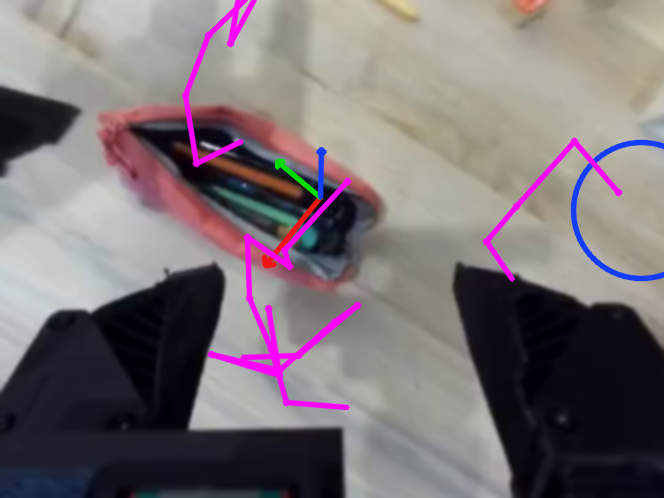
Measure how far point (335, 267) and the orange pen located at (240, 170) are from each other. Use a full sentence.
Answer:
The direct distance between point (335, 267) and the orange pen located at (240, 170) works out to 0.113 meters.
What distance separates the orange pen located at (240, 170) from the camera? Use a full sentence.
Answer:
From the look of it, the orange pen located at (240, 170) is 0.413 meters from the camera.
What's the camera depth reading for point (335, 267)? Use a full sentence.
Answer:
The photo places point (335, 267) at a depth of 0.387 meters.
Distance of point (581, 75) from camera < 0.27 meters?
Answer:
no
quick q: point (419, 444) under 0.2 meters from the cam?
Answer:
no
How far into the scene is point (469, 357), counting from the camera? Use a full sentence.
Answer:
The camera is separated from point (469, 357) by 0.445 meters.
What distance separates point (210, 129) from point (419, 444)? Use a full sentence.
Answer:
The straight-line distance between point (210, 129) and point (419, 444) is 0.323 meters.
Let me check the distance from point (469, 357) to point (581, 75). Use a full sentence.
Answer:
A straight line from point (469, 357) to point (581, 75) would be 0.266 meters long.
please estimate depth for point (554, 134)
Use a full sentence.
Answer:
The camera sees point (554, 134) at a depth of 0.439 meters.
